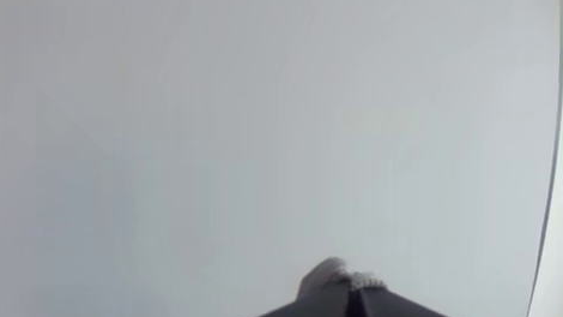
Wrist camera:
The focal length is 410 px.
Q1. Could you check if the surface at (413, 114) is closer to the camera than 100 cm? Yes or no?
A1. Yes.

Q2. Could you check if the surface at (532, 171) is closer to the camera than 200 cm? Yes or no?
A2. Yes.

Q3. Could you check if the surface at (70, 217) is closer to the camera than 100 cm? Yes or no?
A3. Yes.

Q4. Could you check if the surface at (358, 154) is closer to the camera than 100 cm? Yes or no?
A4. Yes.

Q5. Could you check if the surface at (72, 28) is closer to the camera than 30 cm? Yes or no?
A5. No.

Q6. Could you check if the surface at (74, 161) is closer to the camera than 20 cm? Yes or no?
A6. No.

